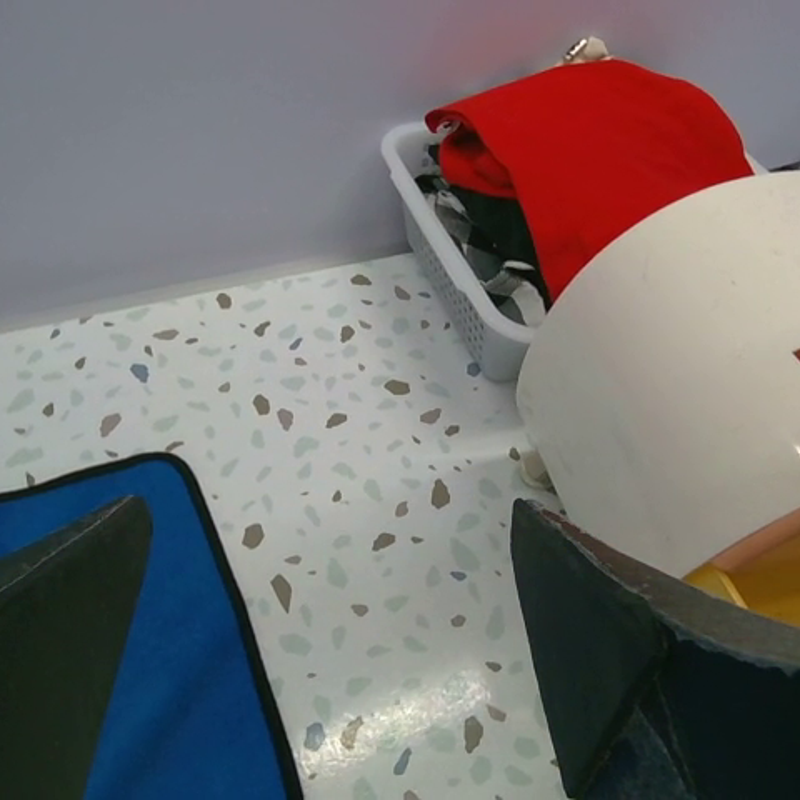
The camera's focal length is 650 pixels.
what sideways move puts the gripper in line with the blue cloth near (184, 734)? For the blue cloth near (184, 734): 9 cm left.
